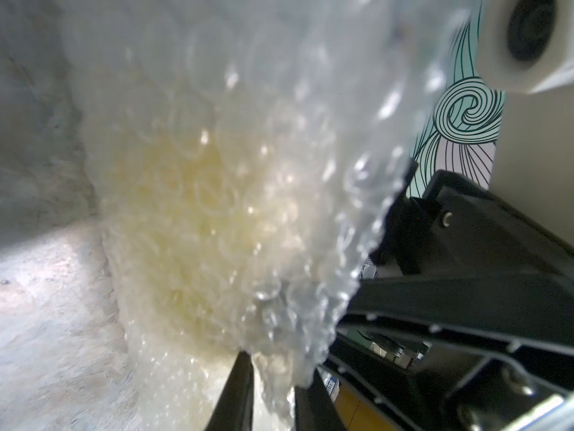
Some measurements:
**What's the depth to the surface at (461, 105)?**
~51.2 cm.

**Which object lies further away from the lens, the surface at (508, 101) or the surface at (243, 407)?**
The surface at (508, 101).

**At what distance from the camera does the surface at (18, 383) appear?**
~9.5 cm.

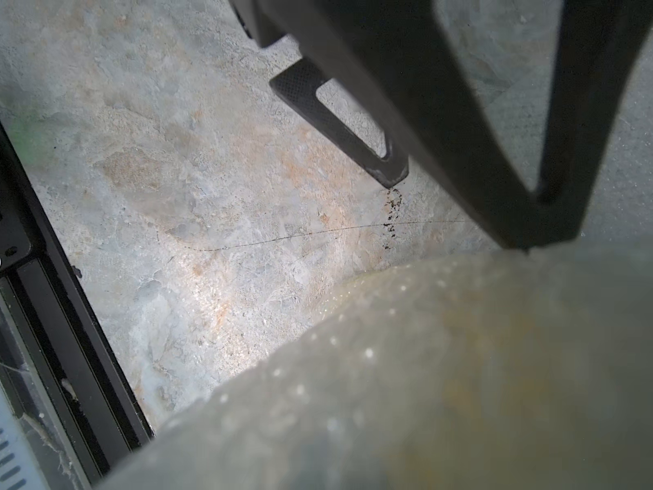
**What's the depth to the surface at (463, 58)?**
~27.3 cm.

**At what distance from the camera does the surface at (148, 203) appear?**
~26.2 cm.

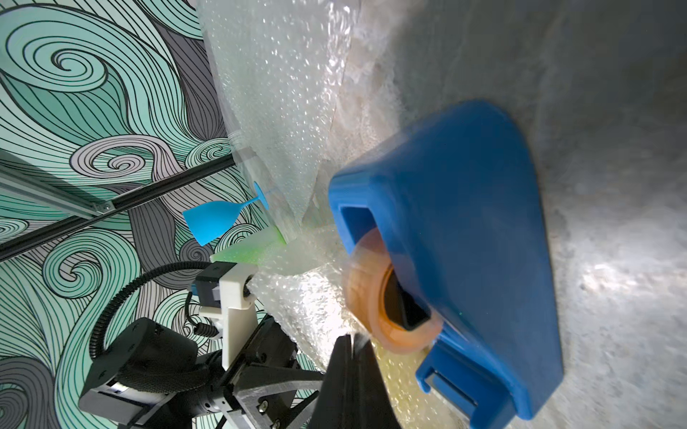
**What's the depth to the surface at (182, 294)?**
~70.1 cm.

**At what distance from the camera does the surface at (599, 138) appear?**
~6.1 cm.

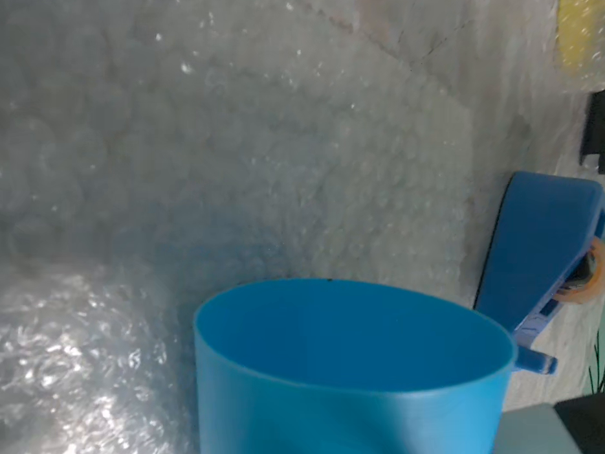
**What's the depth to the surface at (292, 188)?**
~15.3 cm.

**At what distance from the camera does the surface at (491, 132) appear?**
~25.2 cm.

